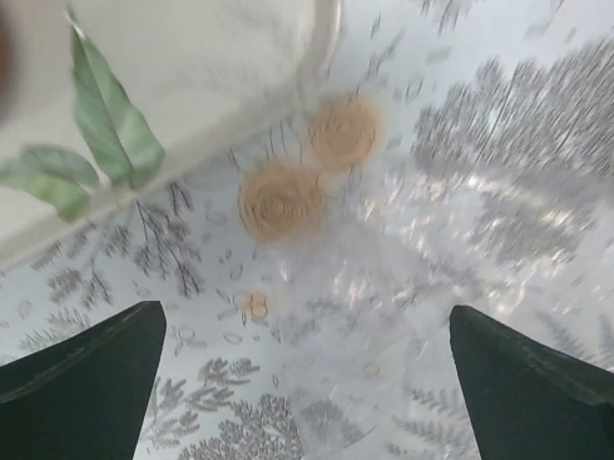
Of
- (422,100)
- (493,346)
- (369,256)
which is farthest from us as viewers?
(369,256)

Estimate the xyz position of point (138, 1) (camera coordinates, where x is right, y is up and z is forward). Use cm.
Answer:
(-6.5, 8.8, 19.4)

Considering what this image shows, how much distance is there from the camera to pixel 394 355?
23.5cm

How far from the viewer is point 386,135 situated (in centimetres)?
20.4

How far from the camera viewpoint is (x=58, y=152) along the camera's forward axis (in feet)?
0.71

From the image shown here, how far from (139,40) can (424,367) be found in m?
0.19

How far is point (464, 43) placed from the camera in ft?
0.62

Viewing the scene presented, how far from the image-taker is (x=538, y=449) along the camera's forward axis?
9.0 centimetres

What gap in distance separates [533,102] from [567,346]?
0.11 metres

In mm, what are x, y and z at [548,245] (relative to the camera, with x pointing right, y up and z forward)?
(104, -7, 209)

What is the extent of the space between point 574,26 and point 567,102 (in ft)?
0.09

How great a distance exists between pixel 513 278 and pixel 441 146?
2.67 inches

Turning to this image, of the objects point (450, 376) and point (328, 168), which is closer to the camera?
point (328, 168)

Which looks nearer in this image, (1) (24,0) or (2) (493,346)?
(2) (493,346)

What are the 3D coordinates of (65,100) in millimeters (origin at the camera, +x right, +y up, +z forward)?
(-102, 54, 210)

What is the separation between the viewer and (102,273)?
0.792ft

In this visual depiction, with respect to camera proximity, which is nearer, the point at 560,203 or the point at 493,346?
the point at 493,346

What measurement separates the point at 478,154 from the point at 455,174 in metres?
0.01

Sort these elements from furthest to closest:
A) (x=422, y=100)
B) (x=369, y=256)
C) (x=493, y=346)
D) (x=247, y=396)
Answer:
(x=247, y=396), (x=369, y=256), (x=422, y=100), (x=493, y=346)

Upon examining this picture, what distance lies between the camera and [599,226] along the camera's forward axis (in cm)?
20.4

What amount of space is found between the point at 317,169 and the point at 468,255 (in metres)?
0.08

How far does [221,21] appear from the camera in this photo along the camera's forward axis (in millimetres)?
194

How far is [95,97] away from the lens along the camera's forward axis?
0.682ft
